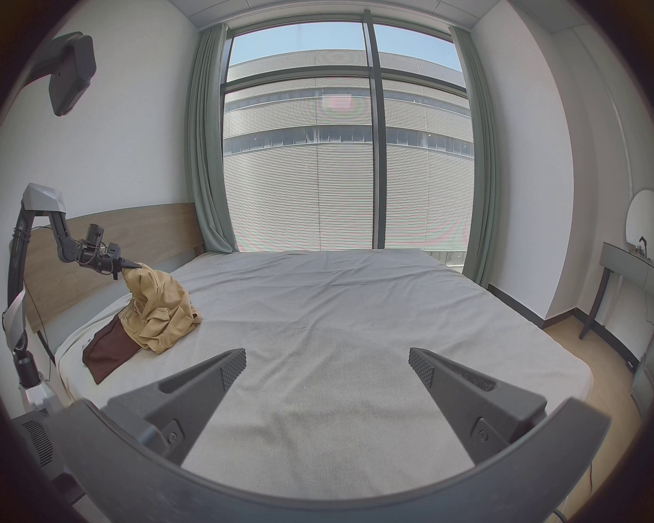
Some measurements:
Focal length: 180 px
Checking: how far is the spot at column 205, row 186 from the spot at column 437, row 224, in m?

Around 2.04 m.

Estimate how far from the lens the spot at column 437, row 224 is. Give it in m.

Looks like 1.41 m.

What's the camera's distance to the spot at column 339, row 416, in m?

Its depth is about 0.27 m.

Given the spot at column 321, row 259 and the spot at column 414, row 313, return the one farther from the camera.

I think the spot at column 321, row 259.

Looking at this photo, what's the depth of the spot at column 323, row 122, in m?

About 1.28 m.

how far apart the spot at column 321, row 259 and the spot at column 323, row 122
Give it in m.

Around 1.18 m.

Range to the spot at column 205, row 186, in m?

Roughly 1.23 m from the viewpoint.

What's the distance to the spot at column 302, row 260 from the camera position, in m?

Somewhere near 1.22 m.

